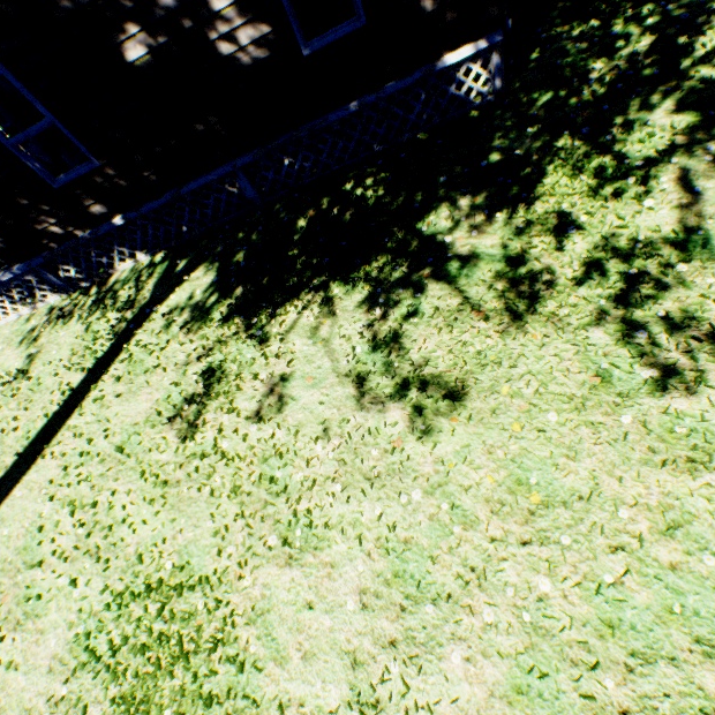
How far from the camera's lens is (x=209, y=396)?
558 centimetres

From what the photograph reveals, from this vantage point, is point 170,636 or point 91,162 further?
point 91,162

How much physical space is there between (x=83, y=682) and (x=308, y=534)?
3078 mm

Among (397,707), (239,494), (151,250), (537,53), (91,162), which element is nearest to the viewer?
(397,707)

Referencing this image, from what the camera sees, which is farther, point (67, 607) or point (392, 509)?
point (67, 607)

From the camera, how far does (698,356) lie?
12.1 ft

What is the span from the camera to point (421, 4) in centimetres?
549

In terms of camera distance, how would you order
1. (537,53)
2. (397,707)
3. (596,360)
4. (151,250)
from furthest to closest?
(151,250) > (537,53) > (596,360) > (397,707)

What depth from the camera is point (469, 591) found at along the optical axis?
338cm

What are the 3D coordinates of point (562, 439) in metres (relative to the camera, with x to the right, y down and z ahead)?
(2.07, 0.83, 3.73)

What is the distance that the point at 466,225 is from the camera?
5.57 m

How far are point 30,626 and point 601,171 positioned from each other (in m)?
9.75

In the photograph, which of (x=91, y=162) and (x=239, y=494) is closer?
(x=239, y=494)

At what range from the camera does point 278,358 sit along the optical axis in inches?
216

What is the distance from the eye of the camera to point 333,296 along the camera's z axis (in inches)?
227

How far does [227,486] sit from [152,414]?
2.06 m

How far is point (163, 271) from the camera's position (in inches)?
308

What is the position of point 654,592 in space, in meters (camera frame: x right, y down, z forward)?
(2.39, 1.89, 2.97)

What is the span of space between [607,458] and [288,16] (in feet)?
23.0

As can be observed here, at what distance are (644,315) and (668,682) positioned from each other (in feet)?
10.7

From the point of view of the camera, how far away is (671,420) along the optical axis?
11.4 feet

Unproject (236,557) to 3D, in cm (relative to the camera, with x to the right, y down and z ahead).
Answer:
(-140, 232, 426)

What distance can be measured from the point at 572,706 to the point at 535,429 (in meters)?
2.19
